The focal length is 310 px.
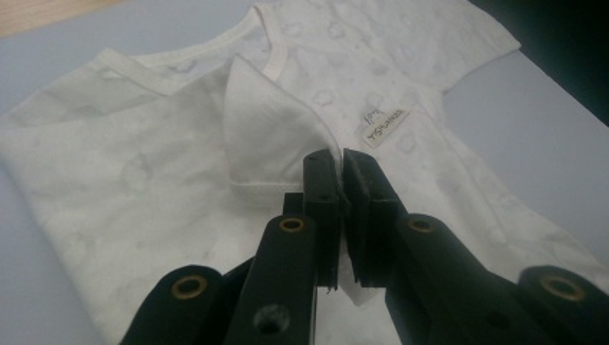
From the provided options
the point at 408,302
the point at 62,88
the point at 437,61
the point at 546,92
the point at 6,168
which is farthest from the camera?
the point at 546,92

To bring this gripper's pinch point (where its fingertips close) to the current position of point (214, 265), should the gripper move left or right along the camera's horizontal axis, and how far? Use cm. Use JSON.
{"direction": "left", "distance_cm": 5.2}

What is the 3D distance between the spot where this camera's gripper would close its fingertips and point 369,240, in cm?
3.5

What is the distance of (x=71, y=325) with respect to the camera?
0.126m

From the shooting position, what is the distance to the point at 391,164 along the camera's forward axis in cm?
20.5

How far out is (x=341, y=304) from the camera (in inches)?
6.33

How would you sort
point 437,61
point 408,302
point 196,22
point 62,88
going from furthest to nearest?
point 437,61 → point 196,22 → point 62,88 → point 408,302

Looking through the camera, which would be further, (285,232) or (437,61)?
(437,61)

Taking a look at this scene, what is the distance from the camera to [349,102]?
0.724 ft

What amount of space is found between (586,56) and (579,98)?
5.3 cm

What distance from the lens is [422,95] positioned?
0.246 metres

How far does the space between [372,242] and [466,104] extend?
230mm

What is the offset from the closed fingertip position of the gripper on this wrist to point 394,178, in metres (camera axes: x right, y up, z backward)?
(0.048, -0.002, -0.091)

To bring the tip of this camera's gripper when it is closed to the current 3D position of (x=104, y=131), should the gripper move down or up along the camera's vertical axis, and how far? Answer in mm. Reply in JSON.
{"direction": "up", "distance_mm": 24}

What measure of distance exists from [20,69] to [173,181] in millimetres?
101

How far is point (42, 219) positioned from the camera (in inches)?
5.44

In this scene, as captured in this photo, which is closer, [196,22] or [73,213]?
[73,213]

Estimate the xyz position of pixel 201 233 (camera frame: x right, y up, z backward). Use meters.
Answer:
(-0.051, -0.030, -0.154)

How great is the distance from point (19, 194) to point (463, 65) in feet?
1.070

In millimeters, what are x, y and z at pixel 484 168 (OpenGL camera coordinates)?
(133, 3, -229)

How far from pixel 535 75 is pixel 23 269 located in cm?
41.7

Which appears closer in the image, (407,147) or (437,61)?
(407,147)

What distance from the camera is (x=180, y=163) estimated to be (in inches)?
6.48

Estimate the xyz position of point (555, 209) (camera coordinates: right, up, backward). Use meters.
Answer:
(0.196, -0.028, -0.242)

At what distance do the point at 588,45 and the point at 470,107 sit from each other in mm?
195

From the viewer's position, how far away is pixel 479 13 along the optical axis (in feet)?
1.068

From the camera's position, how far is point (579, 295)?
5.5 centimetres
